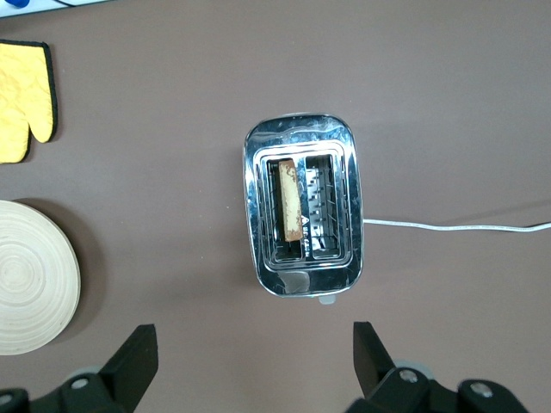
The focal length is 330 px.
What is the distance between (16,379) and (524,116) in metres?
1.13

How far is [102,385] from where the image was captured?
0.342ft

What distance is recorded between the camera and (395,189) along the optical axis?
620 millimetres

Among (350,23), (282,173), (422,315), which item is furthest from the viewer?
(422,315)

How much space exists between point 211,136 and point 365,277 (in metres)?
0.40

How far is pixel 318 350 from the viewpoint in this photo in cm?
65.5

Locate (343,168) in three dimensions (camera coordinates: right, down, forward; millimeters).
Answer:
(87, -53, 443)

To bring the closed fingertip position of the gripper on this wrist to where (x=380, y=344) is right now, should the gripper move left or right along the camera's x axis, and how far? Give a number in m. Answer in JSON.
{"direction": "right", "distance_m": 0.050}

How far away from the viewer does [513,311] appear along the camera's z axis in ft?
2.07

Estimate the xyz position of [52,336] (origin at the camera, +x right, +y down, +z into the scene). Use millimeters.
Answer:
(-432, 248, 633)

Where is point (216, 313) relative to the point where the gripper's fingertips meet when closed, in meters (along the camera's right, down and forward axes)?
(-0.110, 0.150, 0.494)

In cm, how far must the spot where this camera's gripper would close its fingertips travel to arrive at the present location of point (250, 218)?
29.4

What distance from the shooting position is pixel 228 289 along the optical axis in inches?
25.68

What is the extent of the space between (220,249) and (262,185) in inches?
9.65

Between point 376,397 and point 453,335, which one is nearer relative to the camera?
point 376,397

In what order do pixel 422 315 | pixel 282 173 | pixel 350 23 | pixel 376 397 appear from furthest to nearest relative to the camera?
1. pixel 422 315
2. pixel 350 23
3. pixel 282 173
4. pixel 376 397

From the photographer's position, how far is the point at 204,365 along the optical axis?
669 mm

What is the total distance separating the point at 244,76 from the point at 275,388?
0.61 meters

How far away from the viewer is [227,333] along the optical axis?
0.66 m

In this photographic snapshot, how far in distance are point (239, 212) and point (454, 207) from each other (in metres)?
0.40

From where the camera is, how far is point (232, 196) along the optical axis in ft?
2.09

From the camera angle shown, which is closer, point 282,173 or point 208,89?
point 282,173

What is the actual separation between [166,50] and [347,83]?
0.34 m

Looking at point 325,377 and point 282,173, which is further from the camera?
point 325,377

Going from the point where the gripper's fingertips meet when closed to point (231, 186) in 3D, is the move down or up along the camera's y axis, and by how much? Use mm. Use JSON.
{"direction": "up", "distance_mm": 101}

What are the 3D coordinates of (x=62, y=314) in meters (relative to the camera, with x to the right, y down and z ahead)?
(-0.414, 0.205, 0.634)

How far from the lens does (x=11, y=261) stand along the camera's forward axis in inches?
24.94
